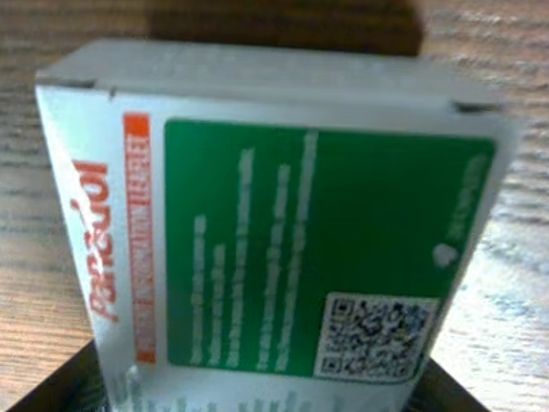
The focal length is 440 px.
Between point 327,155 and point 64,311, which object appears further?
point 64,311

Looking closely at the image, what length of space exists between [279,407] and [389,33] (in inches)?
2.26

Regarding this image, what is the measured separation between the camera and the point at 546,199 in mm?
81

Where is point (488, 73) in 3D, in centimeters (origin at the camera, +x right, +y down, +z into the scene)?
(3.2, -2.0, 7.0)

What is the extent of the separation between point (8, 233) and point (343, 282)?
0.07 meters

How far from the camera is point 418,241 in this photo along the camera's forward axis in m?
0.05

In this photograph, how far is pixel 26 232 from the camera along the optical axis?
8.6 cm

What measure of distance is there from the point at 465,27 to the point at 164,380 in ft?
0.22

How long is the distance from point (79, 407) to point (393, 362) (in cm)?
4.8

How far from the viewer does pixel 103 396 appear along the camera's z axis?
0.232 ft

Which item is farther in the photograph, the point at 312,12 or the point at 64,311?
the point at 64,311

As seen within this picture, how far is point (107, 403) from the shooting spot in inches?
2.64

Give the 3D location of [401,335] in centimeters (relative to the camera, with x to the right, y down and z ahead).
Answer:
(1.6, 1.7, 5.9)

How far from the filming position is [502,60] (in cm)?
6.9

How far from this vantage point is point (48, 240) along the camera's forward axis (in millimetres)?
88

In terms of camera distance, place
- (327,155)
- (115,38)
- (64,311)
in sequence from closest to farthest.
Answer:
(327,155) < (115,38) < (64,311)

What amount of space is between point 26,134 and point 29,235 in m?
0.02

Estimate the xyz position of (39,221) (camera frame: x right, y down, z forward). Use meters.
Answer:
(-0.048, 0.003, 0.085)

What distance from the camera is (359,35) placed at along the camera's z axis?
6.7 cm

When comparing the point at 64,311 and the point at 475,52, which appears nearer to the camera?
the point at 475,52

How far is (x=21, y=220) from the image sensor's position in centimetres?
8.5

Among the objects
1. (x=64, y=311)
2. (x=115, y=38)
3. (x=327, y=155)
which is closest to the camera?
(x=327, y=155)

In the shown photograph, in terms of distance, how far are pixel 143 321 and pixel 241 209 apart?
0.02 meters
